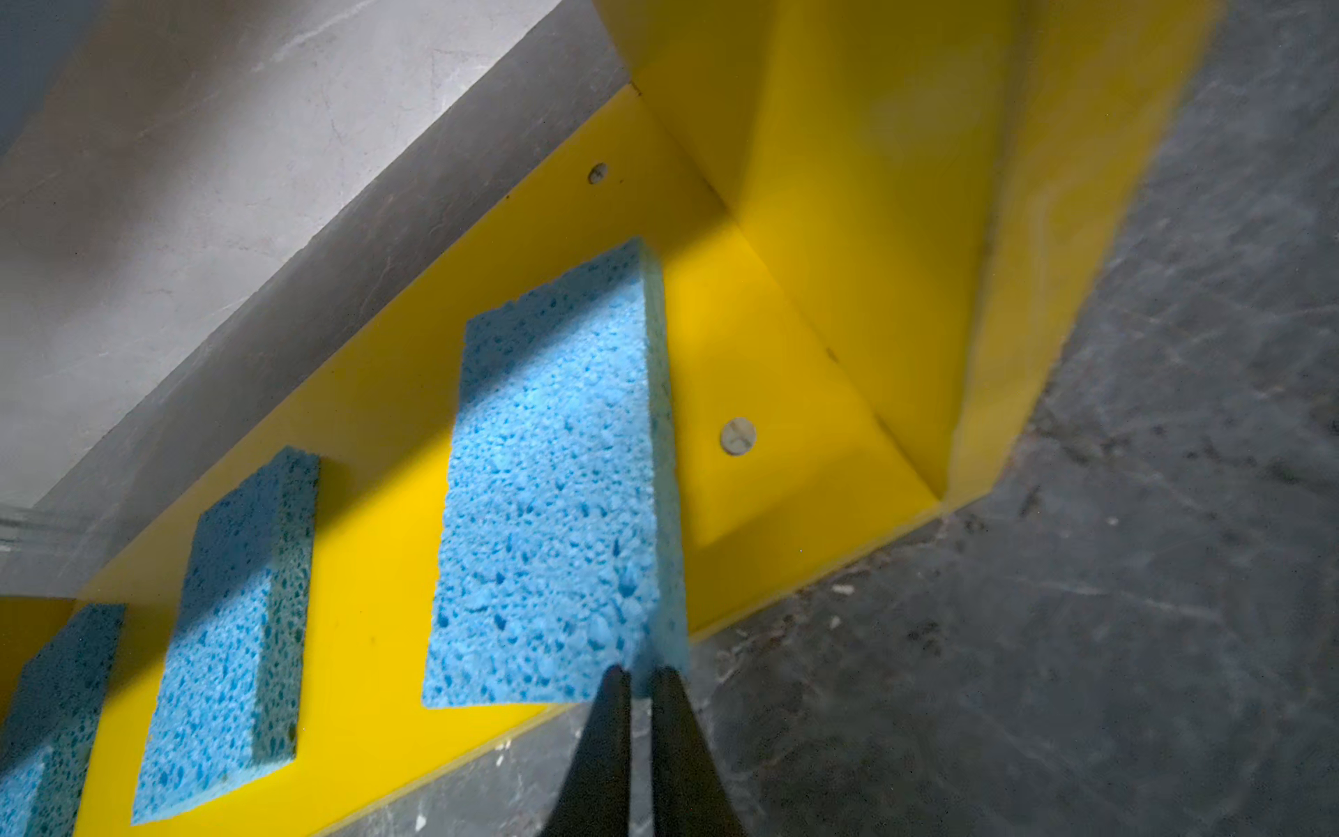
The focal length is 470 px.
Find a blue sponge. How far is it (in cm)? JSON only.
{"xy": [560, 559], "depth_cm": 11.5}
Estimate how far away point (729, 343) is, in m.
0.131
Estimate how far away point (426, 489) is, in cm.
17.3
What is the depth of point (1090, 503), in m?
0.094
